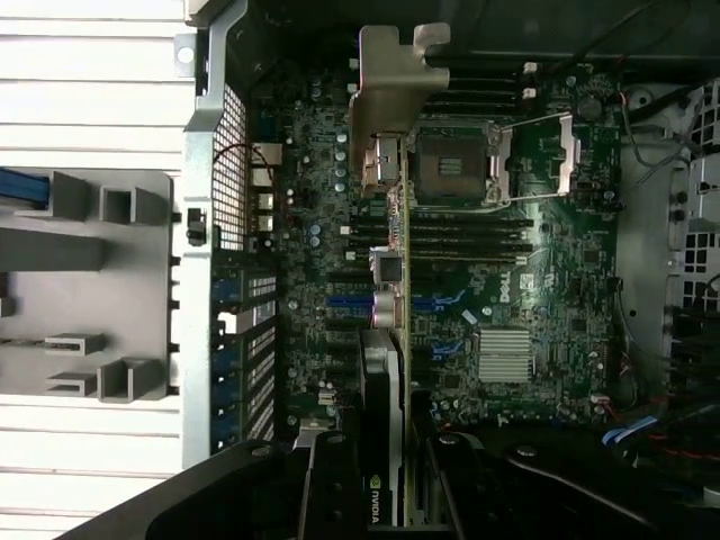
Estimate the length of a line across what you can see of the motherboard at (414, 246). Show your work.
Real span ≈ 29.4 cm
Edge pixels: (268, 250), (614, 242)
Span in pixels = √((614 − 268)² + (250 − 242)²) = 346 px
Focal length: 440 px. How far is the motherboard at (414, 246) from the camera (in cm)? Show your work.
Distance = focal length × real span / span in pixels = 440 × 29.4 / 346 = 37.4 cm
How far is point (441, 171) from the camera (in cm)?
37.2
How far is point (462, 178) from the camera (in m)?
0.372
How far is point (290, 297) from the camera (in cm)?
38.1
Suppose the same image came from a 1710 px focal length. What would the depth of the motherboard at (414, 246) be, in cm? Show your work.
Distance = focal length × real span / span in pixels = 1710 × 29.4 / 346 = 145.3 cm
